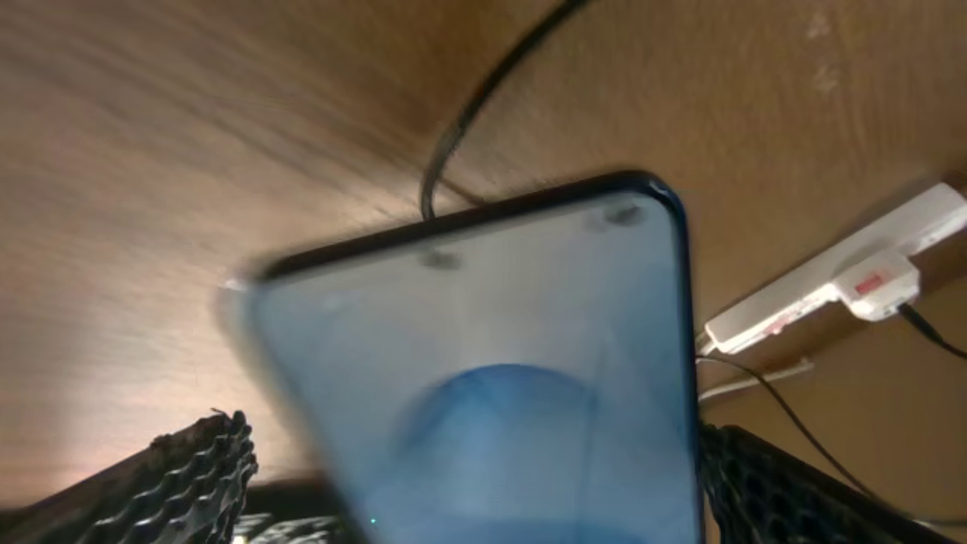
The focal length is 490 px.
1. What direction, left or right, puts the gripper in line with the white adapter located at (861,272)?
right
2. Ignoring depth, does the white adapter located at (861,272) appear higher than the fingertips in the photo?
yes
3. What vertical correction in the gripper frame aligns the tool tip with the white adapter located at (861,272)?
down 92 mm
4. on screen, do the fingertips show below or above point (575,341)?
below
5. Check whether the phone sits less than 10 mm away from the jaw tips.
no
